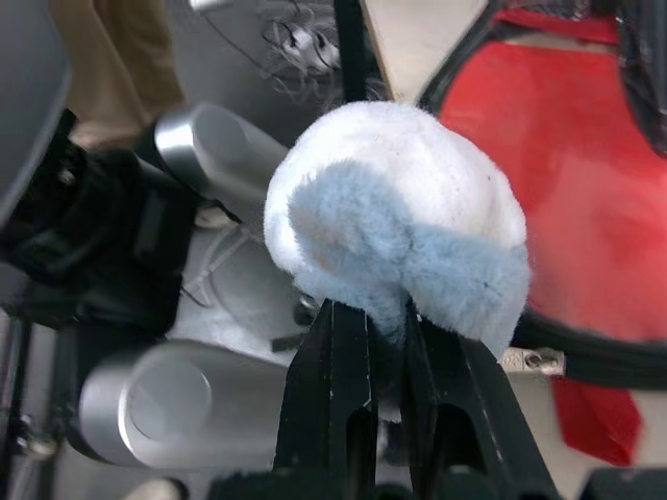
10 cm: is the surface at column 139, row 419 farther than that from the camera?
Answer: yes
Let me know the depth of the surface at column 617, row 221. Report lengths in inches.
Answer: roughly 6.8 in
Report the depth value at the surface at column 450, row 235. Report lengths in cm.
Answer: roughly 6.7 cm
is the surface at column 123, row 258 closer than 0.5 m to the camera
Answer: yes
